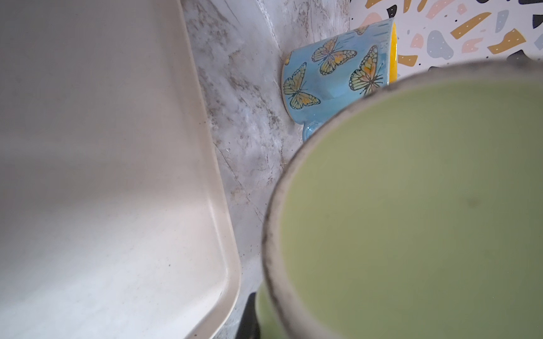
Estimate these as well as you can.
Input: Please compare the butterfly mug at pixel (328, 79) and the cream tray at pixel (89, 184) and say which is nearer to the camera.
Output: the cream tray
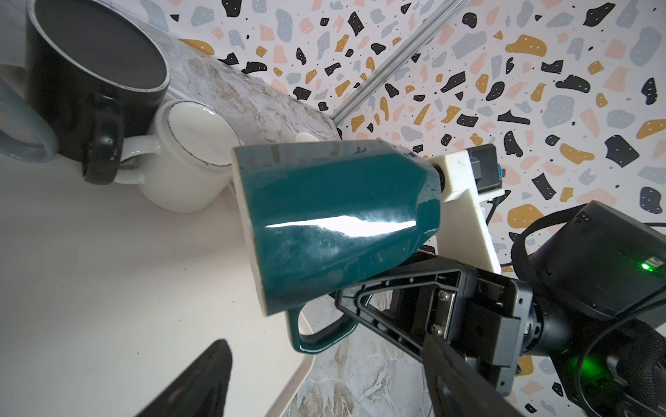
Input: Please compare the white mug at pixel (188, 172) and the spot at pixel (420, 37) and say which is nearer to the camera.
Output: the white mug at pixel (188, 172)
